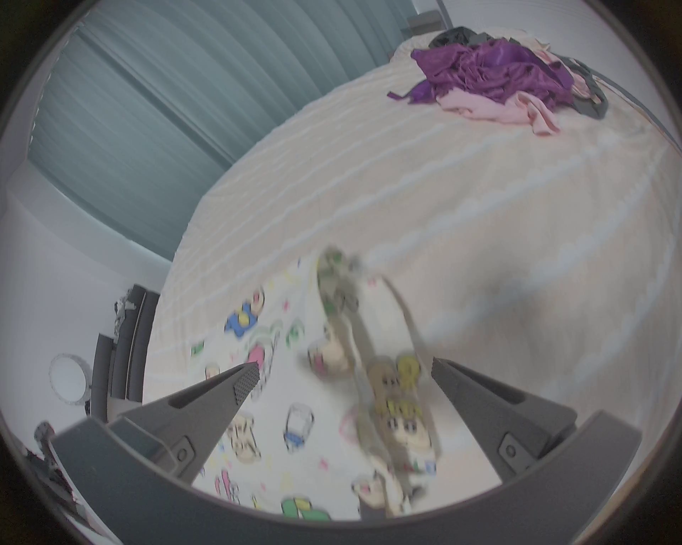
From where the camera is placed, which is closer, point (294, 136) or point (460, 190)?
point (460, 190)

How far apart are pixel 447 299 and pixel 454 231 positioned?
0.194ft

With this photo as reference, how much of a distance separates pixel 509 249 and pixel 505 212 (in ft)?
0.118

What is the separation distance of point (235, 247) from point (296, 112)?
48.70 inches

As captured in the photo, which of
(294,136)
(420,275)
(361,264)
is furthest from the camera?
(294,136)

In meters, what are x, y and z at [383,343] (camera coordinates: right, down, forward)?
(0.030, 0.049, 0.123)

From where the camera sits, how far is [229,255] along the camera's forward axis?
0.333m

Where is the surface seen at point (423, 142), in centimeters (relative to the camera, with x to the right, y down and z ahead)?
(11.2, -17.7, 20.4)

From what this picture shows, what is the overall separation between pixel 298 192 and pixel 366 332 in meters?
0.264

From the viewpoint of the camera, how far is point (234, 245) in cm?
34.2

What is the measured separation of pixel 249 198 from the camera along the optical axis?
0.431 m

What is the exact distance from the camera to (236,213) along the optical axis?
16.93 inches

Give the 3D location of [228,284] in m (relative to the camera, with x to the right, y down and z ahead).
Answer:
(-0.192, 0.018, 0.287)

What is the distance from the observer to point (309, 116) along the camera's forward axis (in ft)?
1.913

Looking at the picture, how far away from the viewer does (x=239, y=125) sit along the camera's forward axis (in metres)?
0.959

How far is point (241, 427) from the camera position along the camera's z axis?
126 millimetres

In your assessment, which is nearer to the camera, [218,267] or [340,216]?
[340,216]

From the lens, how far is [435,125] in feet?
0.683

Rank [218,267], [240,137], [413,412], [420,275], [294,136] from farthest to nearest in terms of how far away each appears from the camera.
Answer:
1. [240,137]
2. [294,136]
3. [218,267]
4. [420,275]
5. [413,412]

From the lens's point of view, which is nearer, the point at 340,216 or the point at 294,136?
the point at 340,216

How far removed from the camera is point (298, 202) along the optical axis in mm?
281

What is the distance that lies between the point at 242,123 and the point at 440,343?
156.2cm

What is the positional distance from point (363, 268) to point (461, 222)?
0.095 meters
